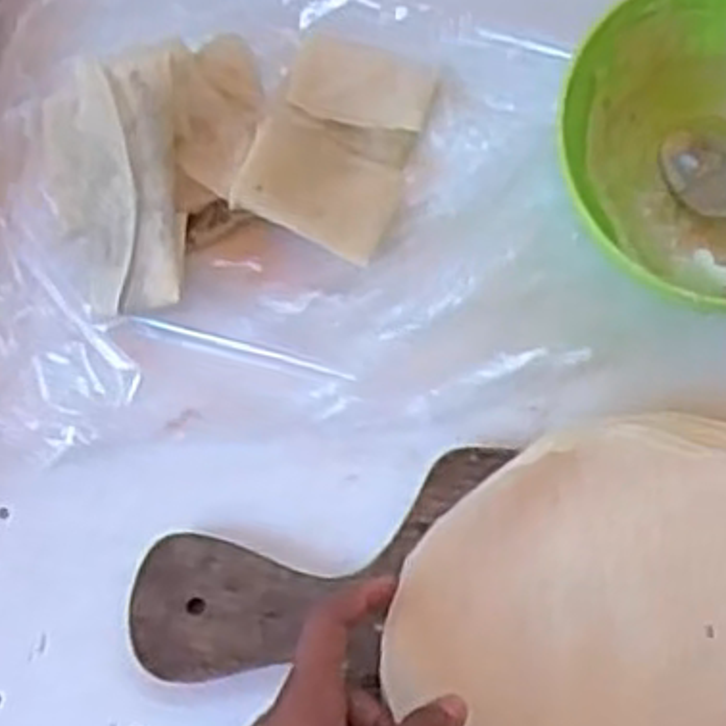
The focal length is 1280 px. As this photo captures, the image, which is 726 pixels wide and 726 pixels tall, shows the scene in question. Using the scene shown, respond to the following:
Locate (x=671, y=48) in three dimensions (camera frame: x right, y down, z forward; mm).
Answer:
(137, -140, 567)

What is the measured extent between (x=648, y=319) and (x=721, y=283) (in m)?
0.07

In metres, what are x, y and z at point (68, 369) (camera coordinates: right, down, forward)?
(-0.134, 0.003, 0.596)

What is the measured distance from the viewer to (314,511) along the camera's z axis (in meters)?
0.57

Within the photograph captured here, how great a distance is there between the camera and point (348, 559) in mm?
561

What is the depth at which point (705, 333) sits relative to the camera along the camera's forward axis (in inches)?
23.11

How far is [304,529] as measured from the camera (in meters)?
0.57

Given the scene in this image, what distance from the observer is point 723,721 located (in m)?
0.53

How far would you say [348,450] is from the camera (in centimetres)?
57.8

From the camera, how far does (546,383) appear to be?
584 mm

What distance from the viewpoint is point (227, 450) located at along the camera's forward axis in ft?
1.91

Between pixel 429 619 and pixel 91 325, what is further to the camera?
pixel 91 325

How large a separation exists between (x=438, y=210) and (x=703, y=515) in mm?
186

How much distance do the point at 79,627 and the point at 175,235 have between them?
17.8cm

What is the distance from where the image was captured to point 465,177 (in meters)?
0.61

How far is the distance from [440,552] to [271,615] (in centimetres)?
7.7

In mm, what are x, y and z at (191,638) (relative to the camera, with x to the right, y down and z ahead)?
(-74, 118, 552)

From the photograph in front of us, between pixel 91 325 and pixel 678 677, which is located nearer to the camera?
pixel 678 677

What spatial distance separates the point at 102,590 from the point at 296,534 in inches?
3.47

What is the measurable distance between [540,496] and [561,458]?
1.9 centimetres
